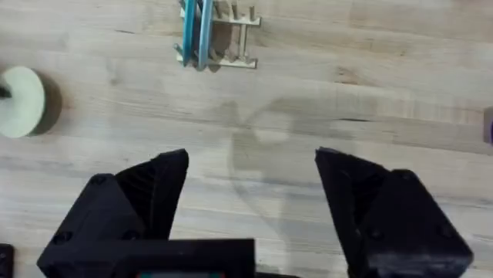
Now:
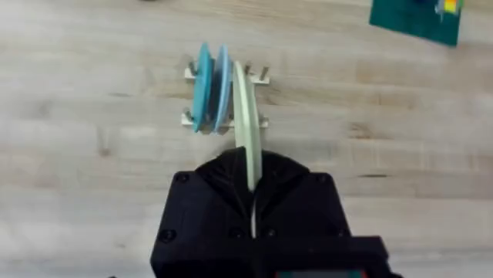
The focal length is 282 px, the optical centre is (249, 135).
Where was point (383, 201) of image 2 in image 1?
[360, 144]
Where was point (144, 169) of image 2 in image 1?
[145, 99]
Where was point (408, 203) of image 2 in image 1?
[385, 147]
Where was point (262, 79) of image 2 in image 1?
[252, 20]
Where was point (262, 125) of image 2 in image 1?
[249, 65]
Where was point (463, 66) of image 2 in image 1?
[470, 12]
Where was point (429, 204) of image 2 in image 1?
[406, 149]
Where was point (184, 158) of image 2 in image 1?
[180, 91]
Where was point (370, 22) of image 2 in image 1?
out of view
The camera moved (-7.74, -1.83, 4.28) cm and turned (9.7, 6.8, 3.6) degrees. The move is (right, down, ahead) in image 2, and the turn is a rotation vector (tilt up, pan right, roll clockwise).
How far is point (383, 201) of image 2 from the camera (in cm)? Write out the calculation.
In image 1: (360, 144)
Lens distortion: small
Without the rotation = (360, 144) rotated by (-9.7, -6.8, -3.6) degrees = (326, 185)
Parallax in x = 326 - 383 = -57 px
Pixels from centre = 326 - 249 = 77 px
Depth = (focal length * move right - pixels from centre * move ahead) / parallax = (282 * (-7.74) - 77 * 4.28) / (-57) = (-2182.68 - 329.56) / (-57) = -2512.24 / (-57) = 44.1 cm
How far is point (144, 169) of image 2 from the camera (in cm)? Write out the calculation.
In image 1: (145, 99)
Lens distortion: small
Without the rotation = (145, 99) rotated by (-9.7, -6.8, -3.6) degrees = (105, 154)
Parallax in x = 105 - 144 = -39 px
Pixels from centre = 105 - 249 = -144 px
Depth = (focal length * move right - pixels from centre * move ahead) / parallax = (282 * (-7.74) - (-144) * 4.28) / (-39) = (-2182.68 - (-616.32)) / (-39) = -1566.36 / (-39) = 40.2 cm
